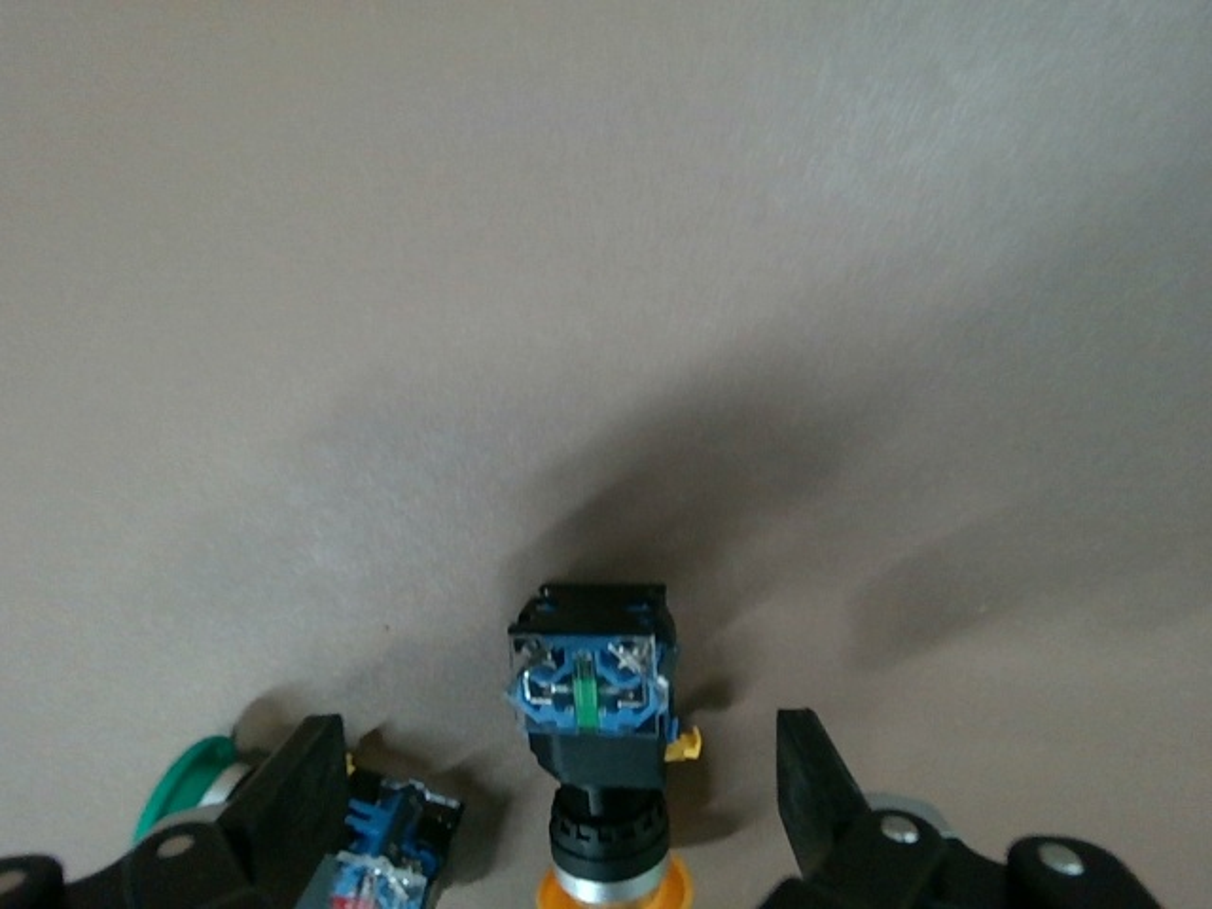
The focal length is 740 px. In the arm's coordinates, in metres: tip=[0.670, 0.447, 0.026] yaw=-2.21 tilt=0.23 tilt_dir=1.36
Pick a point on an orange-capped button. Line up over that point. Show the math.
Orange-capped button: at (589, 705)
Where the gripper would land: (562, 724)
Gap right in the picture ≈ 0.007 m
Gap up in the picture ≈ 0.007 m
Picture right, in the arm's axes = (cos(yaw), sin(yaw)) = (cos(-2.21), sin(-2.21)) = (-0.597, -0.803)
Picture up, in the arm's axes = (-sin(yaw), cos(yaw)) = (0.803, -0.597)
Move = gap right · picture right + gap up · picture up = 0.007 · (-0.597, -0.803) + 0.007 · (0.803, -0.597) = (0.001, -0.010) m
New position = tip + move = (0.670, 0.447) + (0.001, -0.010) = (0.671, 0.437) m
Distance to move = √(0.001² + (-0.010)²) = 0.010 m
Already lined up (within 0.02 m)? 0.010 < 0.02, so yes
